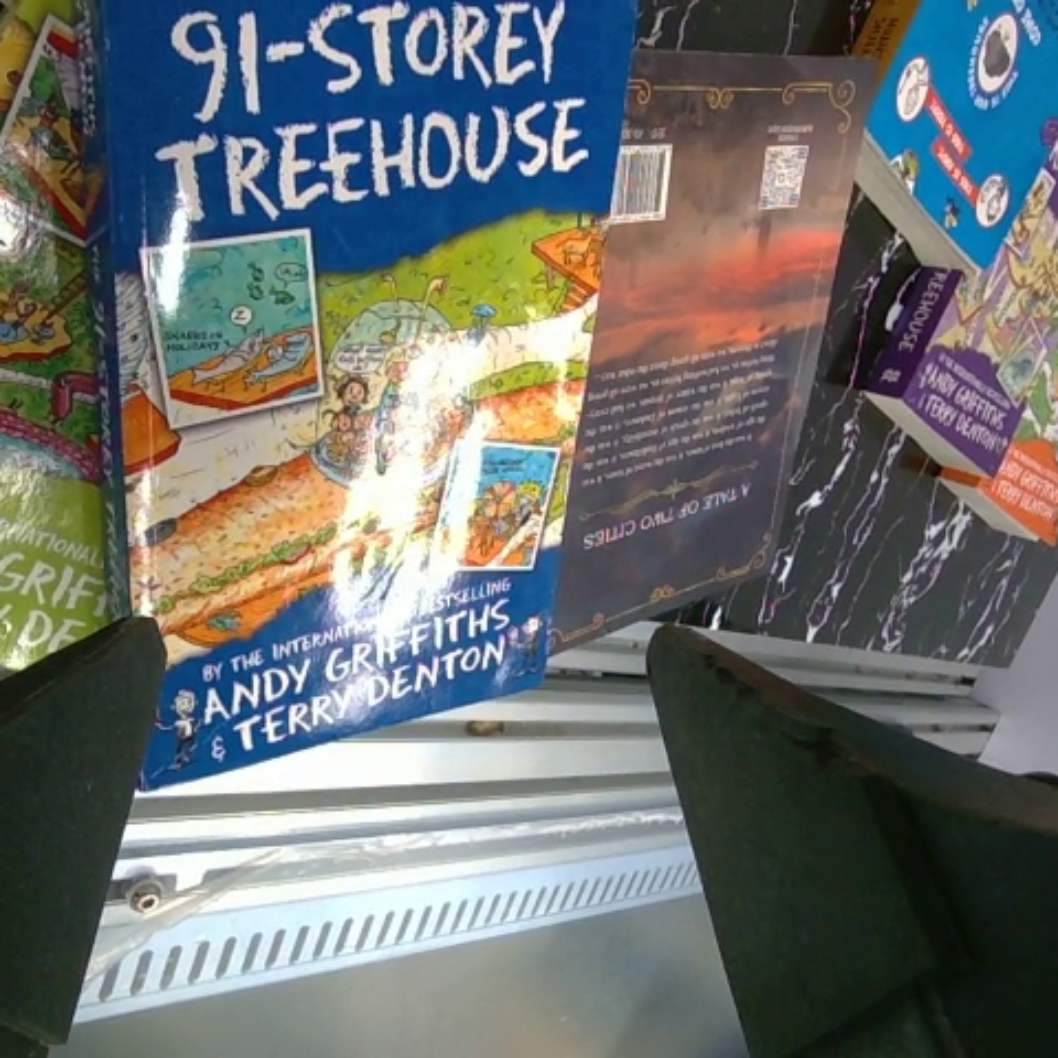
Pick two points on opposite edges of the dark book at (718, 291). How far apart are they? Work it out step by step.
Real size: about 20.6 cm
Edges: (668, 609), (756, 58)
Size in pixels = sqrt((756 - 668)^2 + (609 - 58)^2) = 558 px
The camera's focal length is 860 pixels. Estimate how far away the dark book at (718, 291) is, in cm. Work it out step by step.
Depth = focal length * real size / size in pixels = 860 * 20.6 / 558 = 31.7 cm
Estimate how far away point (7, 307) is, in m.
0.182
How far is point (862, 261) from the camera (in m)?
0.399
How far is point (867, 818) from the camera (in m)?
0.080
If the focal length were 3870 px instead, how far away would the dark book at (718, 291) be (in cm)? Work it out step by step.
Depth = focal length * real size / size in pixels = 3870 * 20.6 / 558 = 142.9 cm
